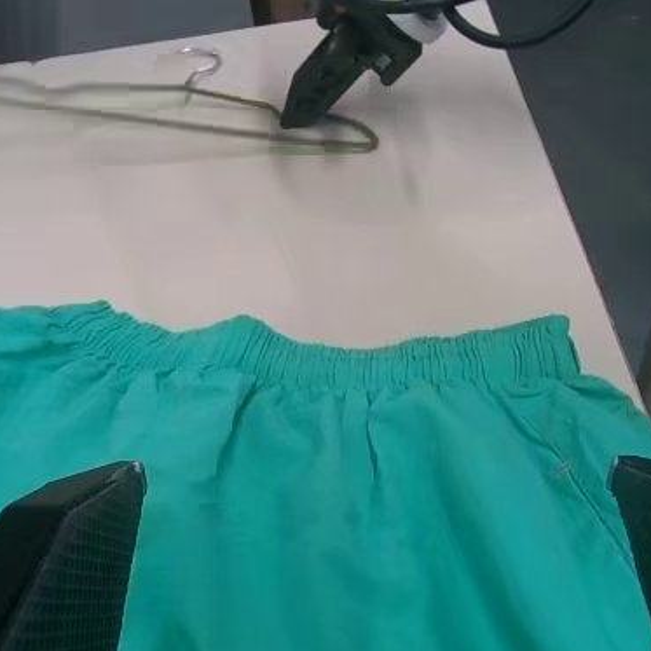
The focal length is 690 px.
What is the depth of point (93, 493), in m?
0.087
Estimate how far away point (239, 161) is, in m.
0.425
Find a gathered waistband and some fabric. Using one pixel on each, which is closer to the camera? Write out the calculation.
Gathered waistband: at (524, 351), depth ~ 25.9 cm
Fabric: at (388, 634), depth ~ 20.3 cm
Comparison: 20.3 < 25.9
Answer: fabric
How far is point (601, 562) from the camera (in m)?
0.203
